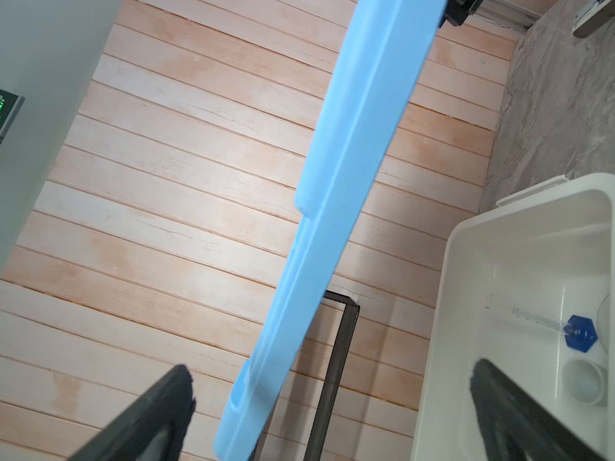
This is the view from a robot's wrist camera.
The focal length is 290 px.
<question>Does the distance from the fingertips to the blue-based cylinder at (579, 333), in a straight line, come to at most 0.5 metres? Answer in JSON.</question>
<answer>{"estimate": true}</answer>
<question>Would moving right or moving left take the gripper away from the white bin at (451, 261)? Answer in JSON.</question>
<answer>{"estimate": "left"}</answer>
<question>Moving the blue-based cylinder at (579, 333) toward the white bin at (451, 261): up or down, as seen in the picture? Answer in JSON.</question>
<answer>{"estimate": "up"}</answer>
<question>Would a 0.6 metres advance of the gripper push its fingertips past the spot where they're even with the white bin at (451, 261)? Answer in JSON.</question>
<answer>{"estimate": true}</answer>
